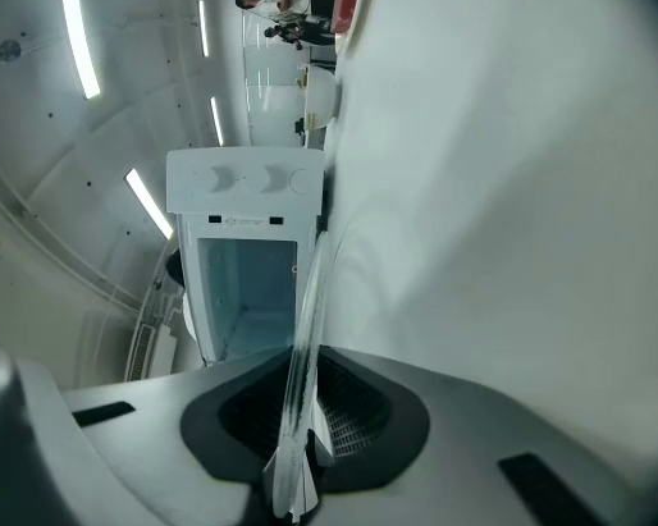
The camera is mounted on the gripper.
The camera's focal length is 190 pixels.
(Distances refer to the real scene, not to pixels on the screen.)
From pixel (x=133, y=273), how far is pixel (x=412, y=123)? -> 382.4 cm
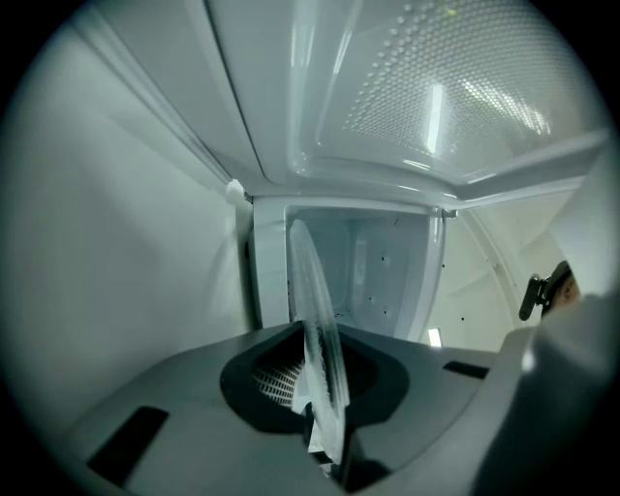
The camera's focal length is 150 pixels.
From pixel (x=354, y=203), how far is pixel (x=272, y=255)? -> 8.9 cm
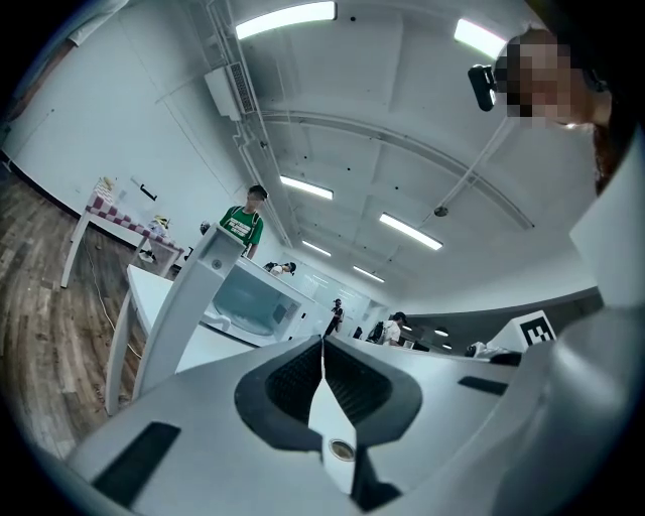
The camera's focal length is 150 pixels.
From pixel (x=326, y=252), how far is pixel (x=221, y=157)? -> 447.5 cm
